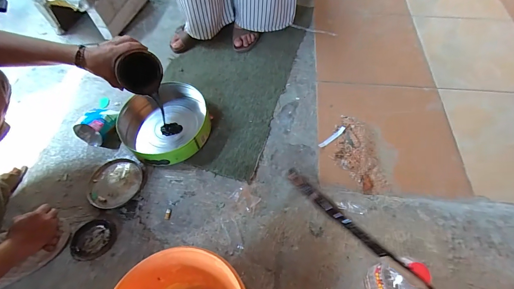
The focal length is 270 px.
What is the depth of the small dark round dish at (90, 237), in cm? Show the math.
Opposite edges: (71, 254), (115, 225)
Real span ~ 13.1 cm
Span in the image = sqrt((115 - 71)**2 + (254 - 225)**2) = 53 px
Distance = focal length * real span / span in the image = 270 * 13.1 / 53 = 66.7 cm
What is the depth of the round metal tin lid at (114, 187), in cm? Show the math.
Opposite edges: (88, 183), (142, 183)
Real span ~ 15.2 cm
Span in the image = 142 - 88 = 54 px
Distance = focal length * real span / span in the image = 270 * 15.2 / 54 = 76.0 cm
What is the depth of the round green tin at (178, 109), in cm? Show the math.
Opposite edges: (115, 124), (211, 124)
Real span ~ 28.7 cm
Span in the image = 211 - 115 = 96 px
Distance = focal length * real span / span in the image = 270 * 28.7 / 96 = 80.7 cm
